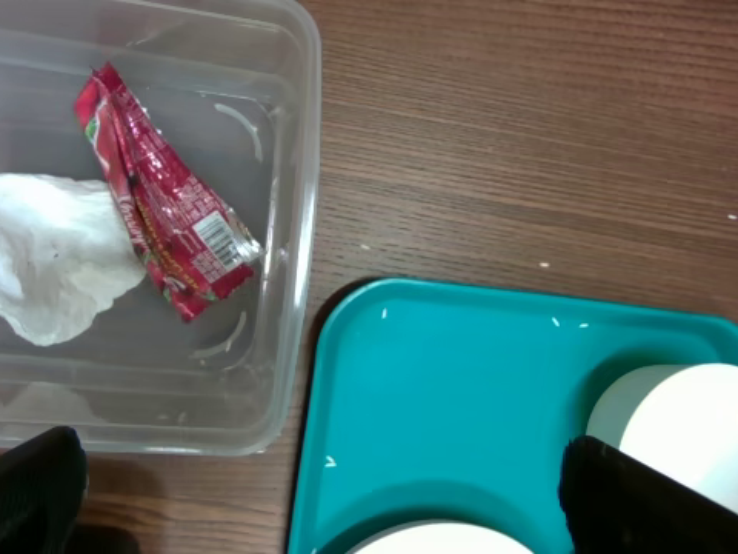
Prompt: Which of these is closer to the viewer: the point at (x=23, y=142) or the point at (x=718, y=462)?
Response: The point at (x=23, y=142).

Prompt: How much distance separates the camera from the point at (x=605, y=423)?
Response: 322 mm.

Prompt: How far do you reckon the point at (x=385, y=68) is from the point at (x=677, y=125)?
Response: 204 mm.

